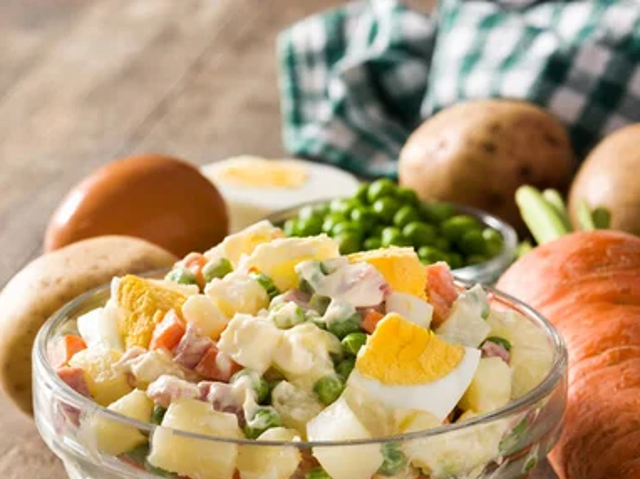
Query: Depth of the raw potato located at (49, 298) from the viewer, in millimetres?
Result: 623 millimetres
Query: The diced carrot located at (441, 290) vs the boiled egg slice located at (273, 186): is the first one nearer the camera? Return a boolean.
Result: true
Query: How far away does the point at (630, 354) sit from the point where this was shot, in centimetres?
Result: 58.3 centimetres
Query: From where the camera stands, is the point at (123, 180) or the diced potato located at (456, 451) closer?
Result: the diced potato located at (456, 451)
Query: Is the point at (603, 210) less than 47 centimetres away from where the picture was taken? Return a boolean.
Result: false
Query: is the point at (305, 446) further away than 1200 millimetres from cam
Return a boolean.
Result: false
